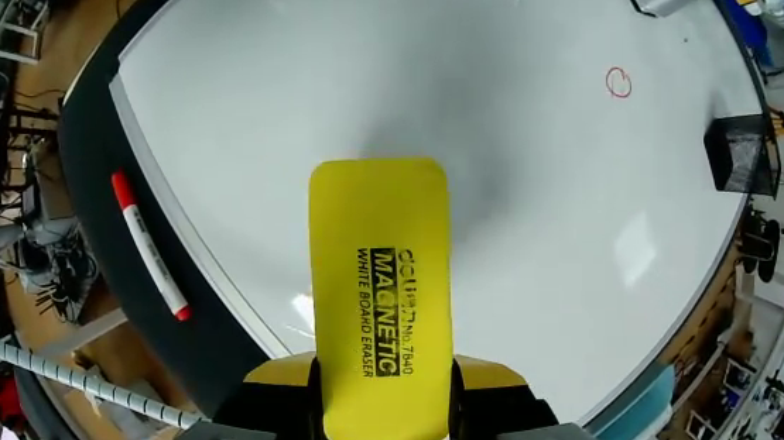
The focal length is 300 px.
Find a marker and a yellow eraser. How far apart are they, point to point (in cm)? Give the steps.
Marker: pixel (175, 301), depth ≈ 18.9 cm
Yellow eraser: pixel (380, 222), depth ≈ 8.9 cm
Offset across the image ≈ 17.5 cm
Depth offset = 18.9 − 8.9 = 10.0 cm
Distance = √(offset across the image² + depth offset²) = √(17.5² + 10.0²) = 20.2 cm
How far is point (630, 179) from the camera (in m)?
0.18
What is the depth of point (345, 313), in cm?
8.6
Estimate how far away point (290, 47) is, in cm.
17.2
